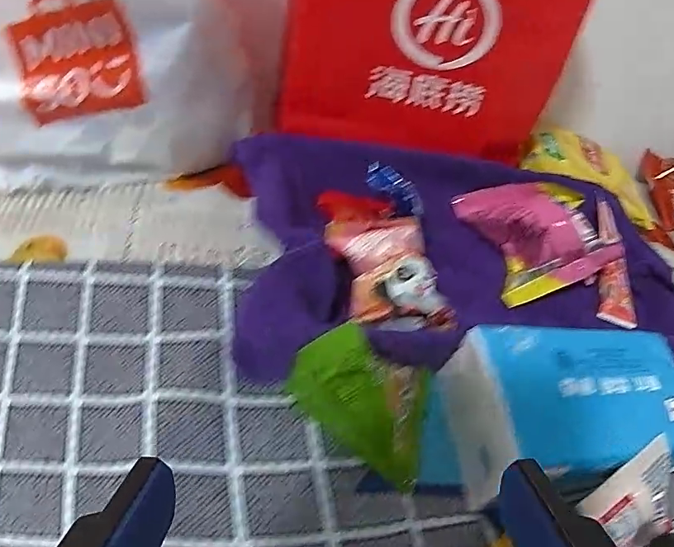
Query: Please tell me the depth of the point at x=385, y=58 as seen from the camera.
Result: About 38.8 centimeters
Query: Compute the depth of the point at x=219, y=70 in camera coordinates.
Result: About 35.3 centimeters
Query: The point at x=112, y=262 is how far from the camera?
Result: About 30.1 centimeters
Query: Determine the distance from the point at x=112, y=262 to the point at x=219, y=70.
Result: About 16.3 centimeters
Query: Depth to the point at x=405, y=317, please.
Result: About 28.6 centimeters
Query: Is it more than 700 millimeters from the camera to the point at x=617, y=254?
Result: Nope
